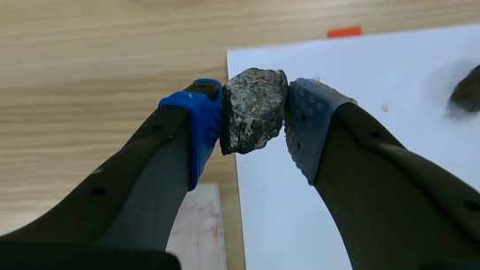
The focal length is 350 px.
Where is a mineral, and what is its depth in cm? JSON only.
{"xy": [254, 111], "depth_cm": 12.7}
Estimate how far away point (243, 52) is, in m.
0.200
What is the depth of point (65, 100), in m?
0.208
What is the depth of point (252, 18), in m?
0.200
